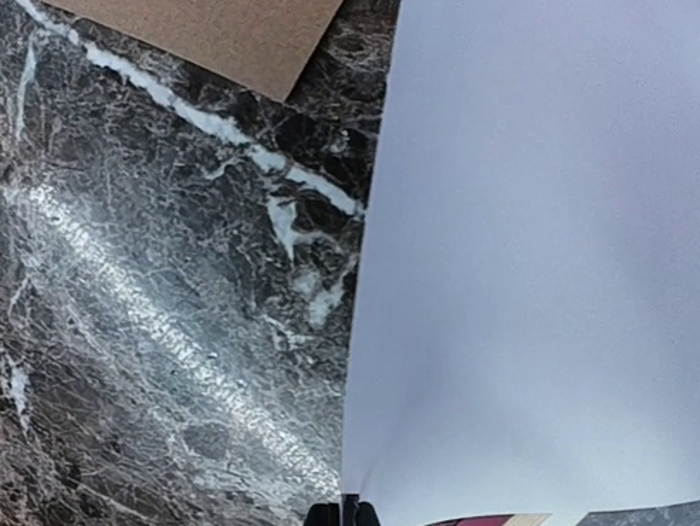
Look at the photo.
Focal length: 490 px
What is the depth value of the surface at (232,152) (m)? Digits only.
0.147

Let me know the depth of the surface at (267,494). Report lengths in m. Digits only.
0.167

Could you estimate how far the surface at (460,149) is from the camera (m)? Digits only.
0.143

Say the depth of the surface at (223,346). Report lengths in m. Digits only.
0.157

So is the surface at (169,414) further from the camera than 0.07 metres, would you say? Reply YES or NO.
YES

